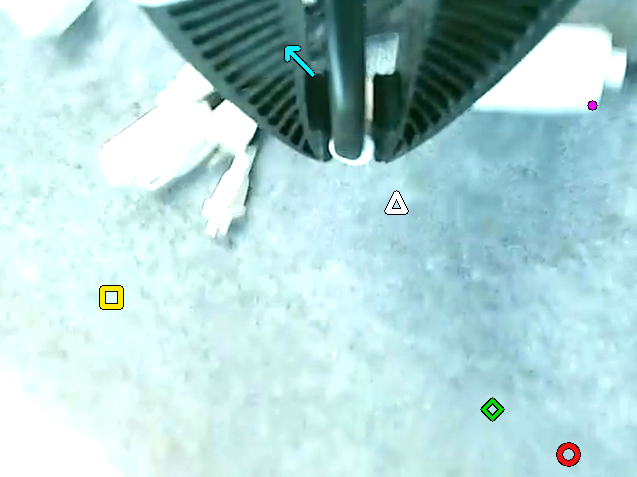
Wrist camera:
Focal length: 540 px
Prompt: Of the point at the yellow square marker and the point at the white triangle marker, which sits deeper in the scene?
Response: The point at the yellow square marker

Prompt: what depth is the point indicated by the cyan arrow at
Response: Around 9.3 cm

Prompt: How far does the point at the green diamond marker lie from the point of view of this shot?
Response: Around 32.3 cm

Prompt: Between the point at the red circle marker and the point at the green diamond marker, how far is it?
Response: Around 5.5 cm

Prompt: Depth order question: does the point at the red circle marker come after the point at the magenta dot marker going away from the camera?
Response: Yes

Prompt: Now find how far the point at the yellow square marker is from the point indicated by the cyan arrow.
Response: Around 28.6 cm

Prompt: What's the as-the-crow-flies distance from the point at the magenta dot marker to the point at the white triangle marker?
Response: Around 9.6 cm

